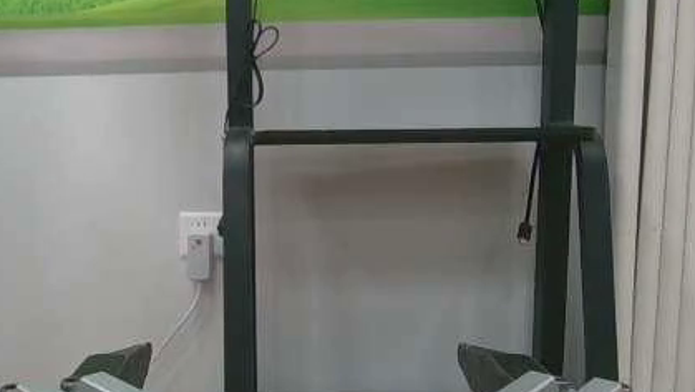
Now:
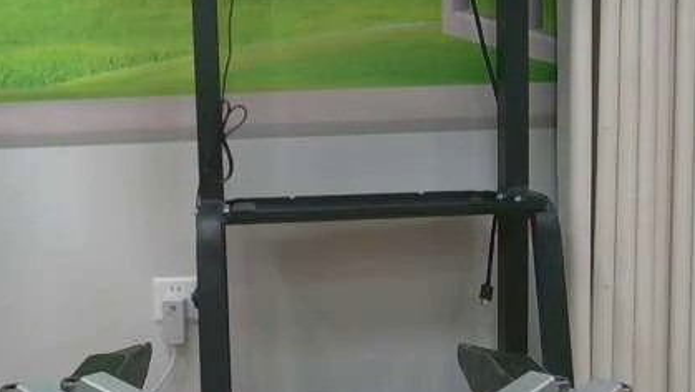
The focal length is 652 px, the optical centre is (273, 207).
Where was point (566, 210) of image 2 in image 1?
[614, 148]
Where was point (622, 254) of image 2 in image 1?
[673, 195]
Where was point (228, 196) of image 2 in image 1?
[257, 124]
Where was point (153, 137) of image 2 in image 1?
[182, 66]
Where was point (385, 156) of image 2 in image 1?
[422, 92]
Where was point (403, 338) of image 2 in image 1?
[435, 282]
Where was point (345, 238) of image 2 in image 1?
[378, 176]
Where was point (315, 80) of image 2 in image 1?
[351, 10]
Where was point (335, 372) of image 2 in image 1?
[363, 315]
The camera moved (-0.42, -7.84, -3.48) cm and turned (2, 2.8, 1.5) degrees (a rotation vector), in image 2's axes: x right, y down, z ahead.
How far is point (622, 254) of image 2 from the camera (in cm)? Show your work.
In image 1: (673, 195)
Lens distortion: small
With the camera's turn undone = (673, 195) rotated by (-2, -2.8, -1.5) degrees = (630, 208)
Disparity in y = 208 - 254 = -46 px
Pixels from centre = 208 - 207 = 1 px
Depth = (focal length × move down - pixels from centre × move ahead) / disparity = (652 × (-7.84) - 1 × (-3.48)) / (-46) = (-5111.68 - (-3.48)) / (-46) = -5108.2 / (-46) = 111.0 cm
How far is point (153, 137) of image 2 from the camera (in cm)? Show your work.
In image 1: (182, 66)
Lens distortion: small
With the camera's turn undone = (182, 66) rotated by (-2, -2.8, -1.5) degrees = (147, 91)
Disparity in y = 91 - 137 = -46 px
Pixels from centre = 91 - 207 = -116 px
Depth = (focal length × move down - pixels from centre × move ahead) / disparity = (652 × (-7.84) - (-116) × (-3.48)) / (-46) = (-5111.68 - 403.68) / (-46) = -5515.36 / (-46) = 119.9 cm
